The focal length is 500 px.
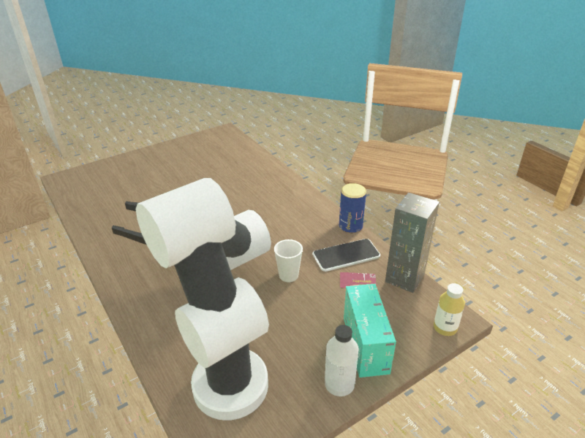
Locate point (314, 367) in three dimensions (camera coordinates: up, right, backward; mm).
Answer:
(-299, 45, -1007)

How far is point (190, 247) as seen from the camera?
0.769 metres

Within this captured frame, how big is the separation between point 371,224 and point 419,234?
167.3 cm

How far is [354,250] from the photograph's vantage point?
1.284 m

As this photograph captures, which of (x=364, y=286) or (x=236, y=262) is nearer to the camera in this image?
(x=364, y=286)

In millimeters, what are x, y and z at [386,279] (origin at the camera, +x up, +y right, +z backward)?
(-145, 224, -1194)

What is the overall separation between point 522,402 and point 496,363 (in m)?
0.178

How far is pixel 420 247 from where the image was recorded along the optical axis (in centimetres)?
108.7

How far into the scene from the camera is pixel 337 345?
2.920 feet

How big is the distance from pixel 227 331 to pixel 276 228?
592mm

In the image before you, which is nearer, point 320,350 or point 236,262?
point 320,350

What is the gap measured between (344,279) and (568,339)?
1.406m

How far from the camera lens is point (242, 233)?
1.041 meters

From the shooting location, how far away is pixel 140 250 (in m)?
1.302

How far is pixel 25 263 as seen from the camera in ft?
8.223

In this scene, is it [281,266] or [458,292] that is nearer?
[458,292]

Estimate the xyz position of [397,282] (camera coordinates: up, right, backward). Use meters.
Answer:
(-0.149, 0.247, -1.179)

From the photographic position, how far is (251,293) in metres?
0.842

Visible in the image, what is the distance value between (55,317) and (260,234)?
1507mm

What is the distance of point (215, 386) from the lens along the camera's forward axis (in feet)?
2.988

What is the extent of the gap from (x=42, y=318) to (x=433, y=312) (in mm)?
1803
